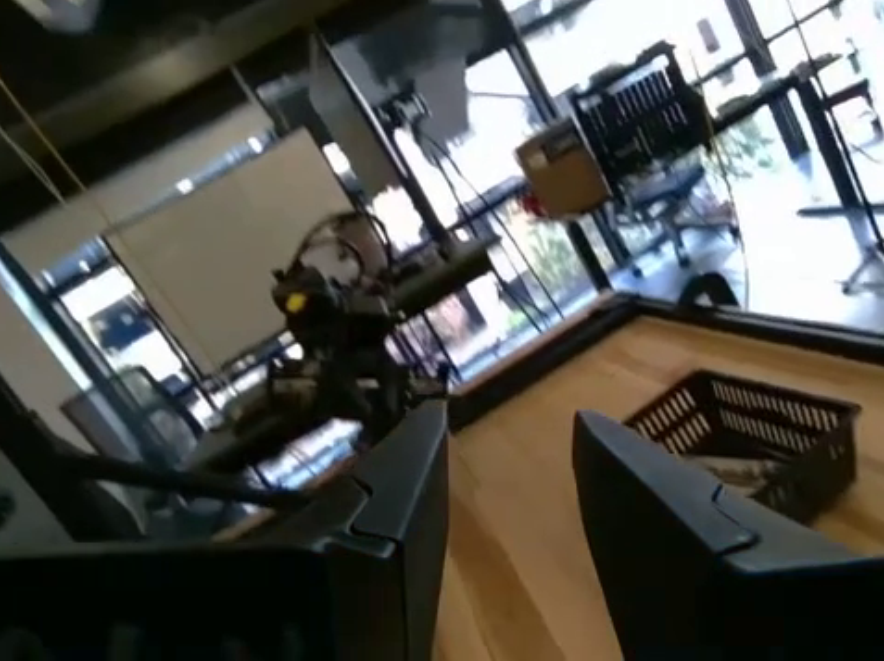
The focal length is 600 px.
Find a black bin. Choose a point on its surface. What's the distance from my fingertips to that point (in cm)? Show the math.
Where the fingertips would meet: pixel (528, 432), depth: about 10.9 cm
Black bin: pixel (723, 417), depth: about 47.0 cm
Ahead = object depth - fingertip depth = 47.0 - 10.9 = 36.1 cm
Right of the fingertips: about 18.8 cm
Down from the fingertips: about 5.0 cm
Total distance = sqrt(ahead^2 + right^2 + down^2) = sqrt(36.1^2 + 18.8^2 + 5.0^2) = 41.0 cm
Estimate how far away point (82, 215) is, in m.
3.387
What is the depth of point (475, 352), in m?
3.587
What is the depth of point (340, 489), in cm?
7.3
